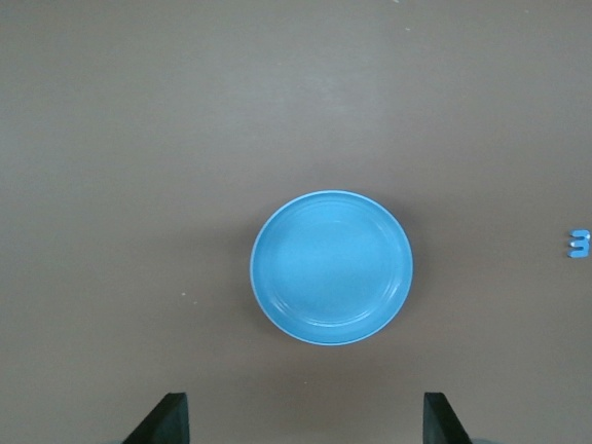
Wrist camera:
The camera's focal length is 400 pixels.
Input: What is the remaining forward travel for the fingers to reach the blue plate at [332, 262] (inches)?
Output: 13.4
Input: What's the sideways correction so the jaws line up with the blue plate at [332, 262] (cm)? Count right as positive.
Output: +1.0
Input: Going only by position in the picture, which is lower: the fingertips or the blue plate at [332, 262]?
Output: the fingertips
